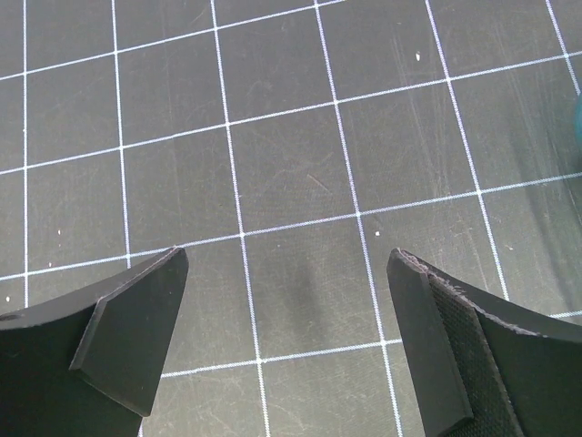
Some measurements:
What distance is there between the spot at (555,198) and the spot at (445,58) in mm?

156 mm

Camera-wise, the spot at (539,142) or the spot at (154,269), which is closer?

the spot at (154,269)

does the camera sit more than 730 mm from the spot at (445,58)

no

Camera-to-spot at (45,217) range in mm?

345 mm

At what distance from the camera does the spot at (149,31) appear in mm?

371 mm

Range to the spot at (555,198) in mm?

294 mm

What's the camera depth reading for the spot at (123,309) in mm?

95 mm

